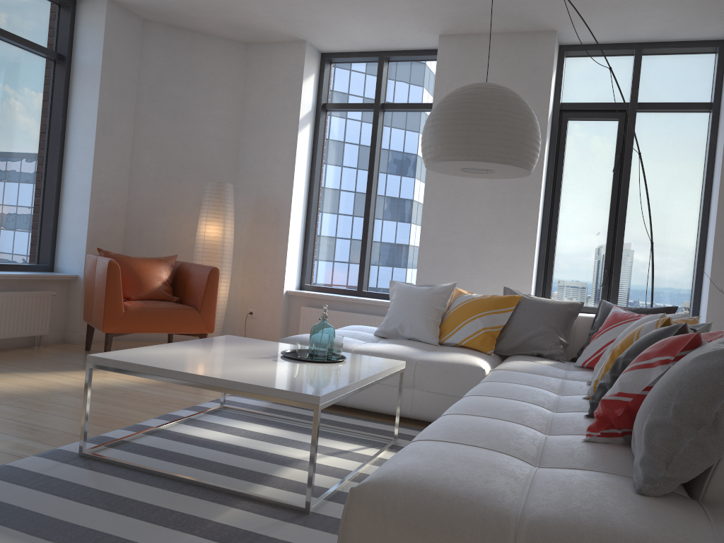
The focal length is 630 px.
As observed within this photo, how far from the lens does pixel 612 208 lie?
541 centimetres

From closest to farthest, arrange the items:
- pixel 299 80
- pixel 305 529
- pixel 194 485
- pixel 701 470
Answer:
1. pixel 701 470
2. pixel 305 529
3. pixel 194 485
4. pixel 299 80

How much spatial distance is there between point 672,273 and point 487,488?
4.44 meters

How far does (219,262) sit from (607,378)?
399 cm

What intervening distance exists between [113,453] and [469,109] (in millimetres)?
2231

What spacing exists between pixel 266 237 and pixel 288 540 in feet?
14.1

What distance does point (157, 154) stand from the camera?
5.93m

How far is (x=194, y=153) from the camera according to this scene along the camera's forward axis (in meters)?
6.07

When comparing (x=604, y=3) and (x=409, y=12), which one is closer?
(x=604, y=3)

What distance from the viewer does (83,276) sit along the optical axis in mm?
5435

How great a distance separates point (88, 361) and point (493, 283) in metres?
3.53

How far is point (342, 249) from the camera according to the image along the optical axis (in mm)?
6333

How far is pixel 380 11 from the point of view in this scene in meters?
5.14

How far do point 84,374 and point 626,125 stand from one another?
4747 mm

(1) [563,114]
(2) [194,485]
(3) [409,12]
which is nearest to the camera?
(2) [194,485]

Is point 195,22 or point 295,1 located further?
point 195,22

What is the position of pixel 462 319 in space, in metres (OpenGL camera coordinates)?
(0.67, -0.32, -4.20)

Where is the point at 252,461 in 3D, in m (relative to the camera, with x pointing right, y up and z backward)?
(-0.49, -0.85, -2.80)

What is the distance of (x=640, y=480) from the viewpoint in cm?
159

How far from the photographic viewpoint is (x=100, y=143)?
5.47m

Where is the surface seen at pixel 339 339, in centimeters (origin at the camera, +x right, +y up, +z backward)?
(-11, -33, -310)

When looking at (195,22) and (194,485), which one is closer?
(194,485)

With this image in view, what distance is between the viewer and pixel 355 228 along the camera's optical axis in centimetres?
629
